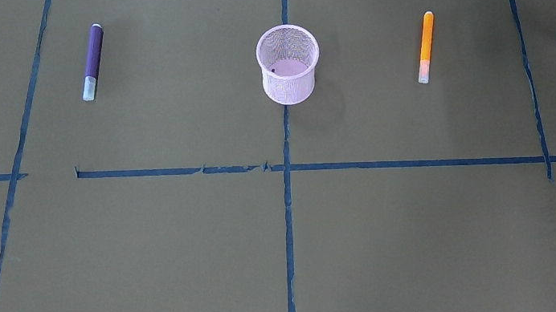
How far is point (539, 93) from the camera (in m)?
0.907
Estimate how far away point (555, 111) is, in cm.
89.1
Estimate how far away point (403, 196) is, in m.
0.820
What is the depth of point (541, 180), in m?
0.846
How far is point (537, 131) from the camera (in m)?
0.880
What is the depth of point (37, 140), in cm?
83.8
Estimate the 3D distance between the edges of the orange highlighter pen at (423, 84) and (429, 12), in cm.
13.1
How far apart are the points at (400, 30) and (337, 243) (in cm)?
37.5
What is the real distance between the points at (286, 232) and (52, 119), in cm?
40.0
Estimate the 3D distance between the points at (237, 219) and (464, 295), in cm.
33.8
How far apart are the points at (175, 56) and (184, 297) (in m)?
0.376
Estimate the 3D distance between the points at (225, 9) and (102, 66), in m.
0.219
